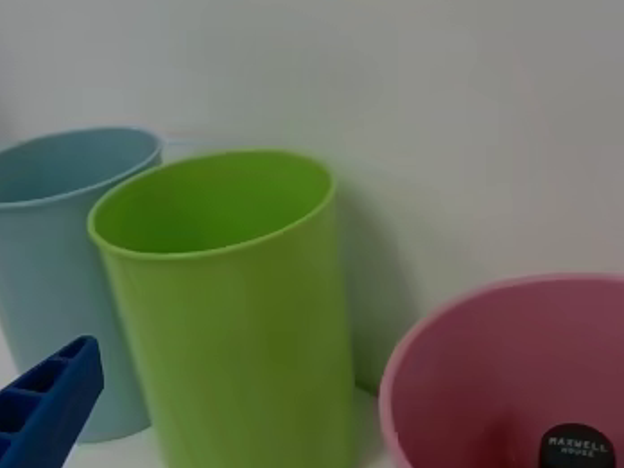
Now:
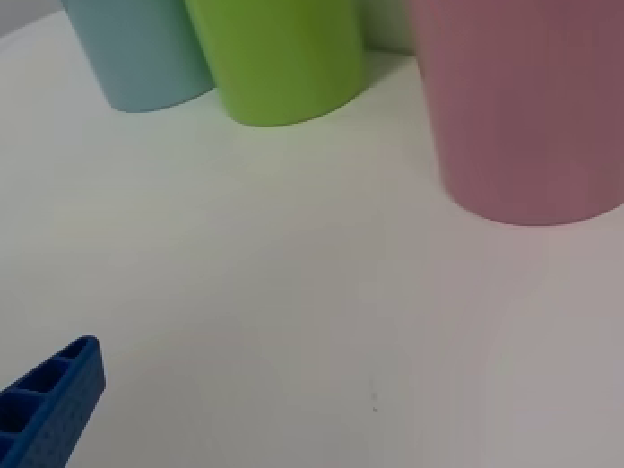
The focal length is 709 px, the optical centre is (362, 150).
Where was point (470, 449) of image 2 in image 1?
out of view
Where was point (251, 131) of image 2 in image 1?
out of view
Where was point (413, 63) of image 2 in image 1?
hidden
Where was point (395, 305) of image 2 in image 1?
out of view
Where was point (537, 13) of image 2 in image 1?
out of view
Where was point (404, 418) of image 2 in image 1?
out of view
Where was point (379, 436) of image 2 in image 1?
out of view
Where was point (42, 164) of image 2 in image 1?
out of view
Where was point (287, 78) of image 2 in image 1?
out of view
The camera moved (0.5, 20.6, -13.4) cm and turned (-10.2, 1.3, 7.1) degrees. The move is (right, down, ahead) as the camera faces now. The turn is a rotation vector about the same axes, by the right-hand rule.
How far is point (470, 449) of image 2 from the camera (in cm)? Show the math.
In image 1: out of view, so can't triangulate
Depth by eye ≈ 34.0 cm
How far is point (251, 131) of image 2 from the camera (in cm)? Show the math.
In image 1: out of view, so can't triangulate
Depth by eye ≈ 66.2 cm
